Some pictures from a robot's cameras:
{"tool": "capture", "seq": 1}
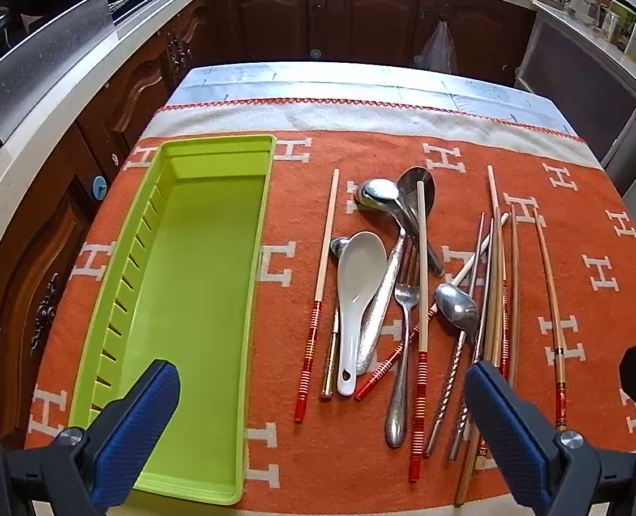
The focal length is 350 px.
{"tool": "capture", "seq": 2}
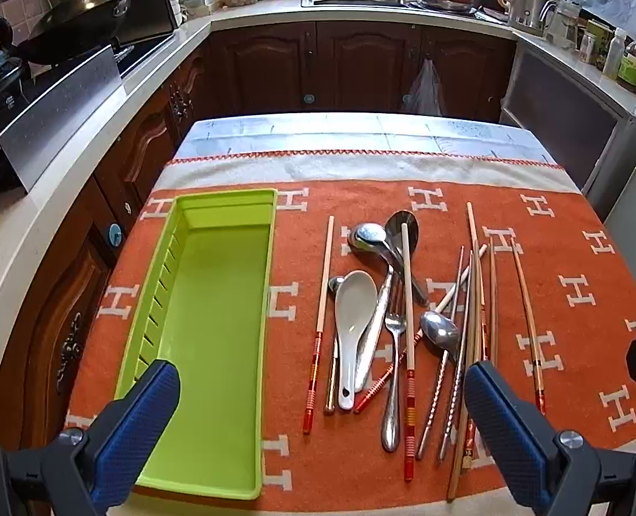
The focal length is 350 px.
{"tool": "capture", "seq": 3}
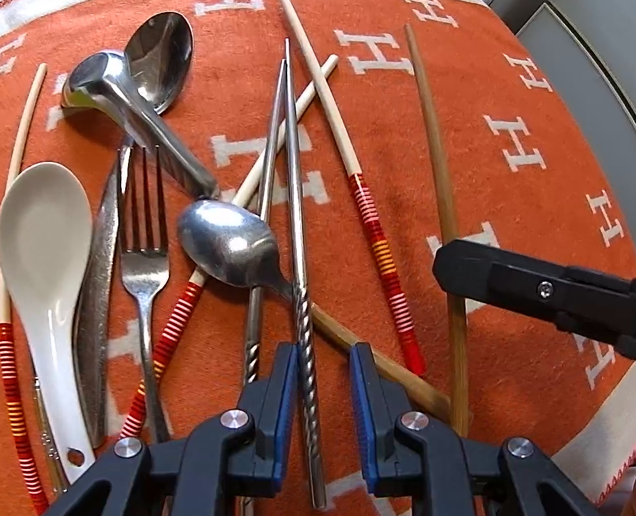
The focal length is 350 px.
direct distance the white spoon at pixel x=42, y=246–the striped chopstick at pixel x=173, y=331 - 6.3 cm.
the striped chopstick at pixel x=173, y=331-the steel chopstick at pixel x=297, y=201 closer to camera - The striped chopstick.
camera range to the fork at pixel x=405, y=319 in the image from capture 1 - 25.5 cm.
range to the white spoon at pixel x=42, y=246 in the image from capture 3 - 10.3 cm.
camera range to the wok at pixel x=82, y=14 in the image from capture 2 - 49.9 cm.
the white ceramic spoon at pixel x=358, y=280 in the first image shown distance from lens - 26.7 cm.
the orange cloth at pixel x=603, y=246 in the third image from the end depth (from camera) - 30.6 cm.
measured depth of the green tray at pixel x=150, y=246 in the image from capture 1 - 28.7 cm.
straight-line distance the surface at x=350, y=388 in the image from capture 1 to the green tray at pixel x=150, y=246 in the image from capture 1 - 20.9 cm.
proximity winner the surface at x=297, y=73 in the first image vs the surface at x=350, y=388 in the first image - The surface at x=350, y=388 in the first image.
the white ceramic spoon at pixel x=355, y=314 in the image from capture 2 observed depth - 31.0 cm.
